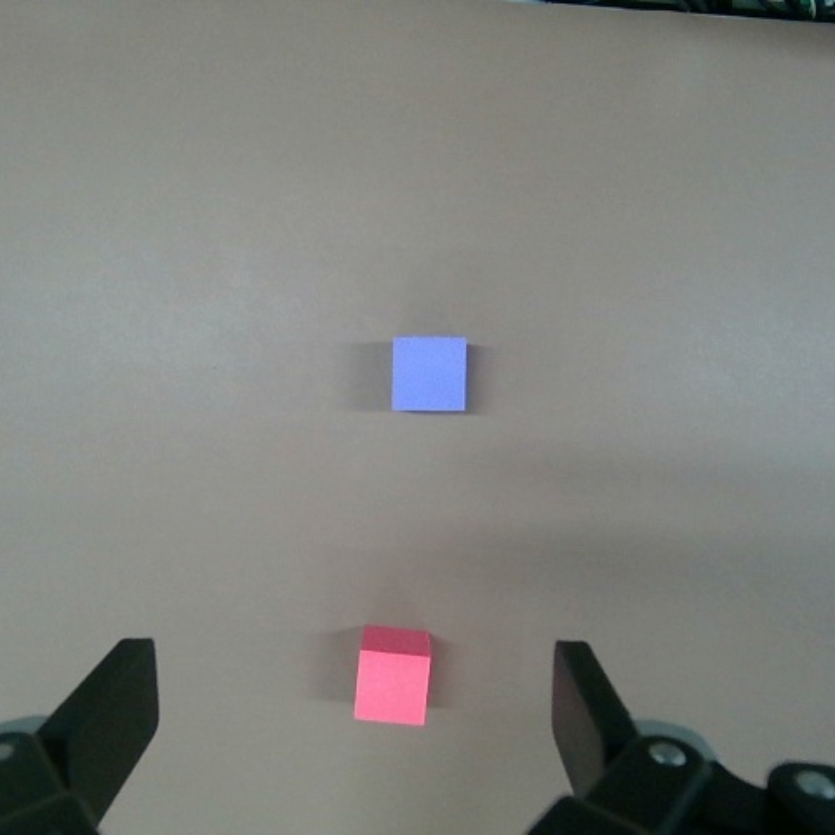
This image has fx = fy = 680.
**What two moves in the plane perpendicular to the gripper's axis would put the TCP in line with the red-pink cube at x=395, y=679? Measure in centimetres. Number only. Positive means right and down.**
(0.9, 18.8)

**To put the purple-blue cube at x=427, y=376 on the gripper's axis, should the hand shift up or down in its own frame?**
up

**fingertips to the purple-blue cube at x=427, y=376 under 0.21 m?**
nope

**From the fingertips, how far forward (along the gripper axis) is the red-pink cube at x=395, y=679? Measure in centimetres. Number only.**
39.1

